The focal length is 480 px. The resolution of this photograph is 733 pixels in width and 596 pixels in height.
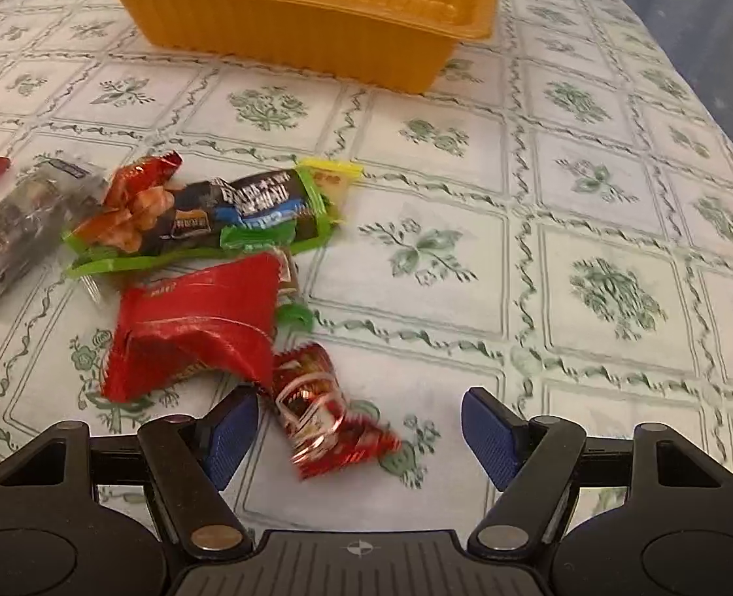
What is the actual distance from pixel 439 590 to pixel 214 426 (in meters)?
0.065

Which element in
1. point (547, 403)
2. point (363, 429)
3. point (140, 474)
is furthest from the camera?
point (547, 403)

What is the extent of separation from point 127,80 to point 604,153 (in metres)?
0.316

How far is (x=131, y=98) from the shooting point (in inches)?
10.35

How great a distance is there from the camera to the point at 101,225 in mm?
175

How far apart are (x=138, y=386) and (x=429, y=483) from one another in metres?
0.104

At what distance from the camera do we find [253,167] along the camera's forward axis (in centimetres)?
23.5

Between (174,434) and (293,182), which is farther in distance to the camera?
(293,182)

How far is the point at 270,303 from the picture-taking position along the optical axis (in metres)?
0.165

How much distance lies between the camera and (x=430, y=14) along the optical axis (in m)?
0.354

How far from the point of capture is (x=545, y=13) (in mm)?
406

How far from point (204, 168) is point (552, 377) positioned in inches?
7.44

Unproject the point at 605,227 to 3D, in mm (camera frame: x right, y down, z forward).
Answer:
(127, -36, 235)

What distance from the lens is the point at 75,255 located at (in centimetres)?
19.3

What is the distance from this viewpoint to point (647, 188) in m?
0.260

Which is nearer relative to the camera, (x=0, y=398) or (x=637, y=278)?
(x=0, y=398)

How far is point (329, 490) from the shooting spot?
15.1 centimetres

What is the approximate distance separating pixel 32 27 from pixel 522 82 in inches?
17.17

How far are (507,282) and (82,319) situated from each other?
181 mm

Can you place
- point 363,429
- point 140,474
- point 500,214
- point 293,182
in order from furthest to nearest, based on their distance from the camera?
point 500,214, point 293,182, point 363,429, point 140,474

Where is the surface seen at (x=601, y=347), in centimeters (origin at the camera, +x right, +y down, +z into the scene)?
(10.1, 2.2, 19.2)

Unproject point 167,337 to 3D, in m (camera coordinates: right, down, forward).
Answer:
(-0.063, 0.013, 0.146)

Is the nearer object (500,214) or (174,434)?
(174,434)
